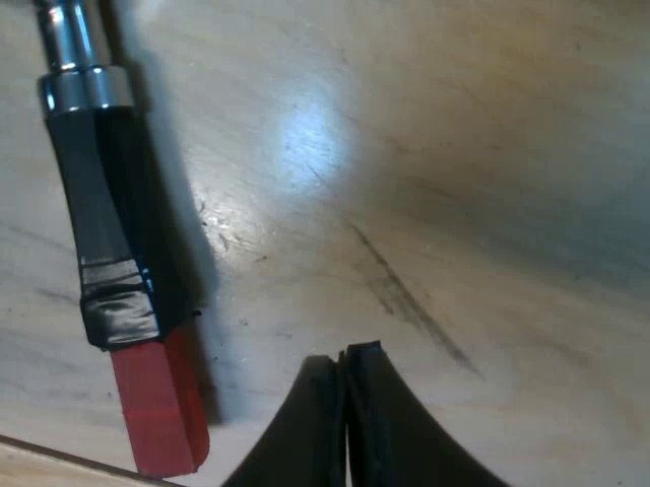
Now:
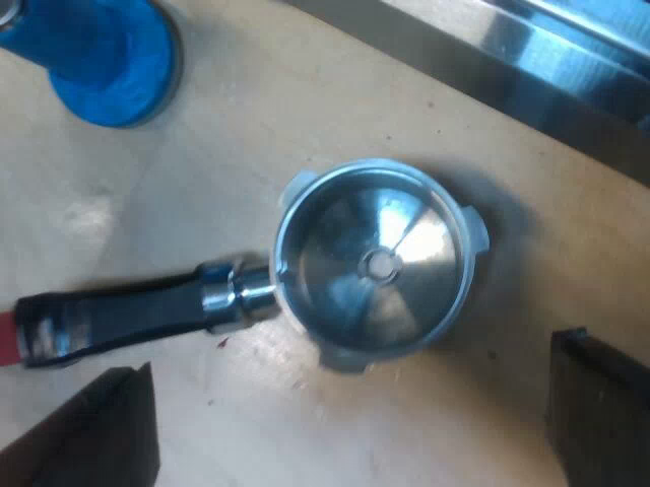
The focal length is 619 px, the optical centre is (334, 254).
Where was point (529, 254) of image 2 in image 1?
out of view
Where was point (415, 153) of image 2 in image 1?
out of view
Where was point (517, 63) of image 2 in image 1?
out of view
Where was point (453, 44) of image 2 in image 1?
out of view
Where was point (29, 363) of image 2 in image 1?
out of view
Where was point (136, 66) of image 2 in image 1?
out of view
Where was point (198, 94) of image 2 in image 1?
out of view
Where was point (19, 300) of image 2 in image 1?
out of view
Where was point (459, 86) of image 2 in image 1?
out of view
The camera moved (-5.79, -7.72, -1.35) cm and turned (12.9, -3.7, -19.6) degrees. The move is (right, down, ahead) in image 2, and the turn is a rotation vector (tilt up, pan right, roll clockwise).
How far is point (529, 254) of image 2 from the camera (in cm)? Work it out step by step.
Match in image 1: out of view, so can't triangulate
Depth ≈ 21.0 cm
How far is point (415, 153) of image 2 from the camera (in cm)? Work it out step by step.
Match in image 1: out of view, so can't triangulate
Depth ≈ 21.8 cm
